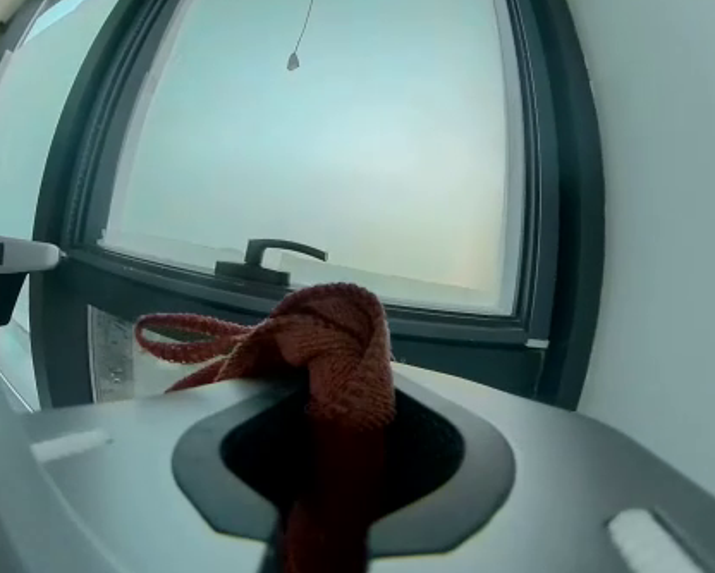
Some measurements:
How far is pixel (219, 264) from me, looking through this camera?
36.2 cm.
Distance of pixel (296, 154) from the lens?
37.6 cm.
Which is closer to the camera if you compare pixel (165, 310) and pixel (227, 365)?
Pixel (227, 365).
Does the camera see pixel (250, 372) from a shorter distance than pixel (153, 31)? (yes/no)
Yes.
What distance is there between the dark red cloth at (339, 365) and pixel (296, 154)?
39.0 cm.
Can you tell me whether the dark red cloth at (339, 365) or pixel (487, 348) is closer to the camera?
The dark red cloth at (339, 365).
